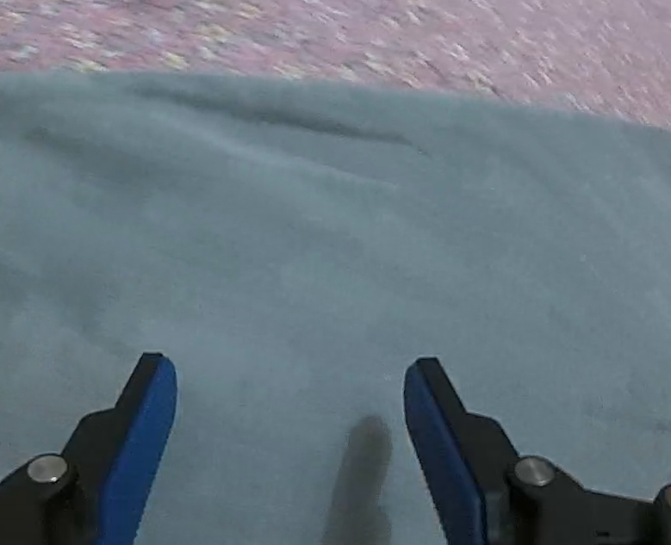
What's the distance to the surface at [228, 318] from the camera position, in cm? 15.4
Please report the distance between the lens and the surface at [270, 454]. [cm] 14.2
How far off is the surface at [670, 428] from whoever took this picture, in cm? 18.4
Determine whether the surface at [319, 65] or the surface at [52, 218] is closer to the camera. surface at [52, 218]
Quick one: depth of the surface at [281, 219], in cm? 17.1
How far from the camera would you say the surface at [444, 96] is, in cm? 21.3
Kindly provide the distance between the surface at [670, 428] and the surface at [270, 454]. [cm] 16.5
